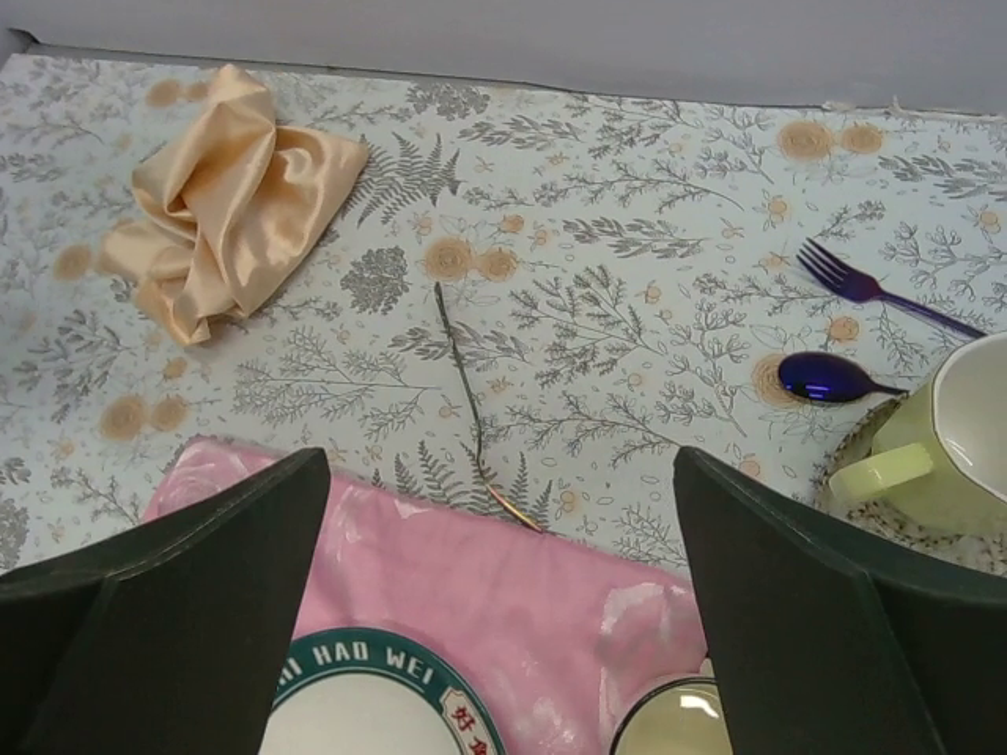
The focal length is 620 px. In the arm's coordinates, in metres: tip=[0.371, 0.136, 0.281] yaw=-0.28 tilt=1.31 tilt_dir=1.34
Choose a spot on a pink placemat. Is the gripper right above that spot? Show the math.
Pink placemat: at (560, 629)
Going straight down, the gripper lands at: (575, 585)
Offset right in the picture ≈ -0.010 m
Offset up in the picture ≈ -0.024 m
Picture right, in the arm's axes = (cos(yaw), sin(yaw)) = (cos(-0.28), sin(-0.28)) = (0.961, -0.276)
Picture up, in the arm's axes = (-sin(yaw), cos(yaw)) = (0.276, 0.961)
Move = offset right × picture right + offset up × picture up = -0.010 × (0.961, -0.276) + (-0.024) × (0.276, 0.961) = (-0.016, -0.020) m
Goal = tip + move = (0.371, 0.136) + (-0.016, -0.020) = (0.355, 0.116) m
Length of the move = √((-0.016)² + (-0.020)²) = 0.026 m
Lined up (within 0.02 m)? 0.026 ≥ 0.02, so no
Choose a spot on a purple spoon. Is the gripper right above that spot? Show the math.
Purple spoon: at (815, 376)
Going straight down, the gripper lands at: (575, 585)
Offset right in the picture ≈ 0.162 m
Offset up in the picture ≈ 0.129 m
Picture right, in the arm's axes = (cos(yaw), sin(yaw)) = (cos(-0.28), sin(-0.28)) = (0.961, -0.276)
Picture up, in the arm's axes = (-sin(yaw), cos(yaw)) = (0.276, 0.961)
Move = offset right × picture right + offset up × picture up = 0.162 × (0.961, -0.276) + 0.129 × (0.276, 0.961) = (0.191, 0.079) m
Goal = tip + move = (0.371, 0.136) + (0.191, 0.079) = (0.562, 0.215) m
Length of the move = √(0.191² + 0.079²) = 0.207 m
Lined up (within 0.02 m)? 0.207 ≥ 0.02, so no
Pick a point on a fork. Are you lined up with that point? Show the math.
Fork: at (852, 283)
Going straight down, the gripper lands at: (575, 585)
Offset right in the picture ≈ 0.199 m
Offset up in the picture ≈ 0.197 m
Picture right, in the arm's axes = (cos(yaw), sin(yaw)) = (cos(-0.28), sin(-0.28)) = (0.961, -0.276)
Picture up, in the arm's axes = (-sin(yaw), cos(yaw)) = (0.276, 0.961)
Move = offset right × picture right + offset up × picture up = 0.199 × (0.961, -0.276) + 0.197 × (0.276, 0.961) = (0.246, 0.134) m
Goal = tip + move = (0.371, 0.136) + (0.246, 0.134) = (0.617, 0.270) m
Length of the move = √(0.246² + 0.134²) = 0.280 m
Lined up (within 0.02 m)? 0.280 ≥ 0.02, so no
